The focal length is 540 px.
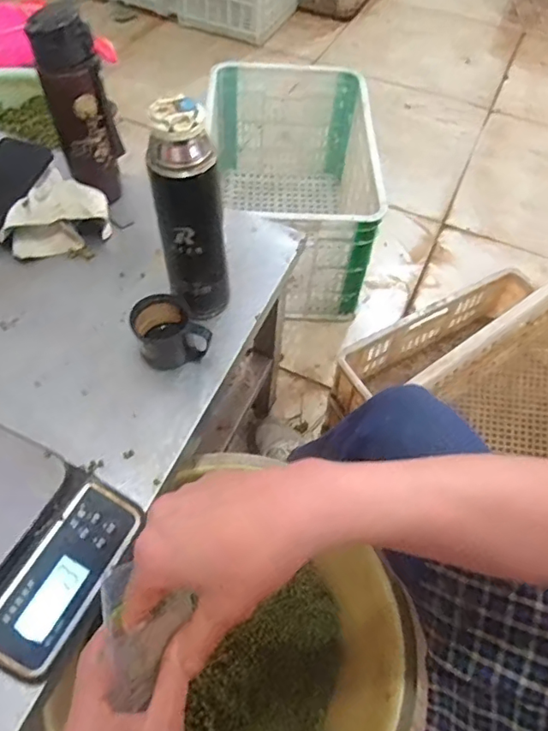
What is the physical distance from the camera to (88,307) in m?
0.646

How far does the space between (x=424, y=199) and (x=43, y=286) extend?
116.7 cm

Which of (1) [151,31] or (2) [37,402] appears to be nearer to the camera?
(2) [37,402]

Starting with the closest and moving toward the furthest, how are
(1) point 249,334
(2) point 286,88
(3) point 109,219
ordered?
(1) point 249,334 < (3) point 109,219 < (2) point 286,88

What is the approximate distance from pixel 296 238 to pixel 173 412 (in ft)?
0.978

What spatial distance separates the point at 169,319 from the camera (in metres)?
0.597

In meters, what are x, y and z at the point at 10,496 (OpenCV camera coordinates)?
(-0.222, 0.111, 0.458)

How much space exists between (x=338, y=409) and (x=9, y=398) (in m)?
0.548

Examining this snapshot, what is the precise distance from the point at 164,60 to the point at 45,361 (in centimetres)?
212.2

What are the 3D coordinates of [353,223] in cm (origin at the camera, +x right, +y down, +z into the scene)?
(14.6, -26.0, 99.6)

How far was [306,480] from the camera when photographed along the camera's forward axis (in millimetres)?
278

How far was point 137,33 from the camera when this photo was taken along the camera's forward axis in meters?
2.246

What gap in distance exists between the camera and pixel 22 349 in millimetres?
609

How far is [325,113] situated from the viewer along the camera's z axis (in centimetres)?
140.3

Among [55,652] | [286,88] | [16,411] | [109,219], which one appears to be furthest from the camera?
[286,88]

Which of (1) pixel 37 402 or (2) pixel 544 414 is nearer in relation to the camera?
(1) pixel 37 402

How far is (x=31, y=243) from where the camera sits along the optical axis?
681 mm

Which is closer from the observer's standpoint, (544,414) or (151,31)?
(544,414)

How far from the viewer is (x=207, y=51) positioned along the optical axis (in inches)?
85.89

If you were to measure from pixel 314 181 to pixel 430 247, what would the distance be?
0.371 meters

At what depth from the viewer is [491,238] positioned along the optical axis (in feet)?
4.932

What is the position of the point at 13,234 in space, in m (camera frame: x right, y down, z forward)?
(-0.327, -0.165, 0.679)

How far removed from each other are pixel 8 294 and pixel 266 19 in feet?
6.077
